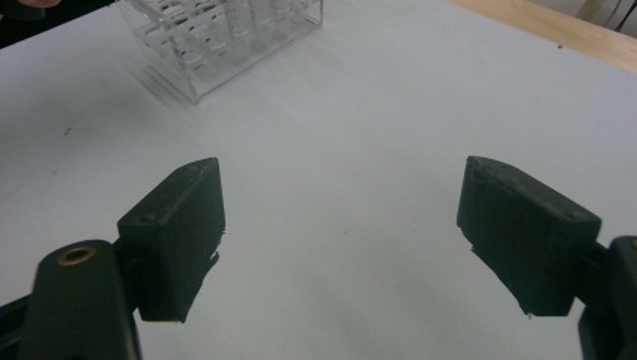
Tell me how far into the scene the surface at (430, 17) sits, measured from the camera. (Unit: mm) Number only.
338

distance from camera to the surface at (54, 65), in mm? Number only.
303

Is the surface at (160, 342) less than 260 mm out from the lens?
Yep.

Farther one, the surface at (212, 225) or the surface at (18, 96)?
surface at (18, 96)

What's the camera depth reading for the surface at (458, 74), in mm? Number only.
288

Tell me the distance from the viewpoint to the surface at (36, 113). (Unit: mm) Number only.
269

